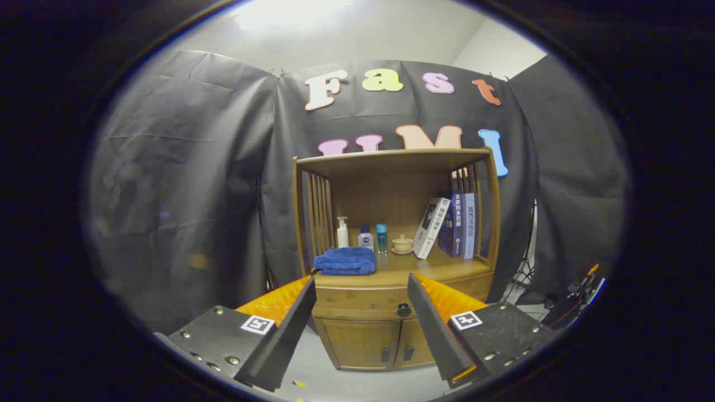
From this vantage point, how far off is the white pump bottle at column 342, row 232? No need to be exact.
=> 726 mm
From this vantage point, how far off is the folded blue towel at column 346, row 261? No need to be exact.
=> 503 mm
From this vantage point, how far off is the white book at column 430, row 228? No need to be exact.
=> 605 mm
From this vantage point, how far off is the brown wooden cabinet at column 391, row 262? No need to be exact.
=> 602 mm
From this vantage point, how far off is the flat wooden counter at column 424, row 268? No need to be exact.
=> 516 mm
